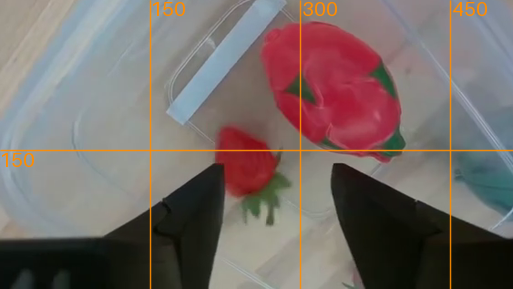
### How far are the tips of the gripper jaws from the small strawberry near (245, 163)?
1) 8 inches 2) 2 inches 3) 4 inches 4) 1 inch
2)

